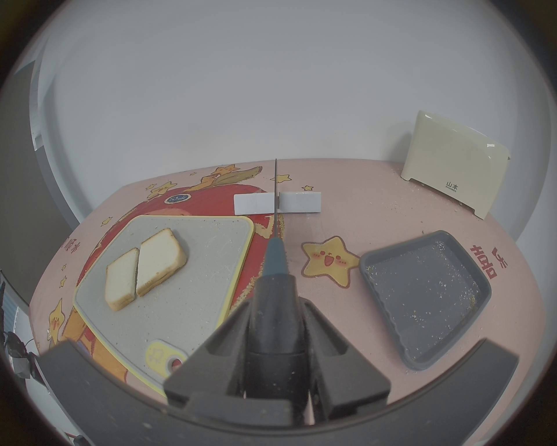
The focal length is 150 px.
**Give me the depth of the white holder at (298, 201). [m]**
About 0.192 m.

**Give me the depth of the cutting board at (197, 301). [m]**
About 0.113 m.

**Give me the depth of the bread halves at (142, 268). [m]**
About 0.127 m.

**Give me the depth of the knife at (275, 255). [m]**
About 0.078 m.

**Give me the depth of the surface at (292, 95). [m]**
About 0.293 m.

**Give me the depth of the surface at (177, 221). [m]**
About 0.206 m.

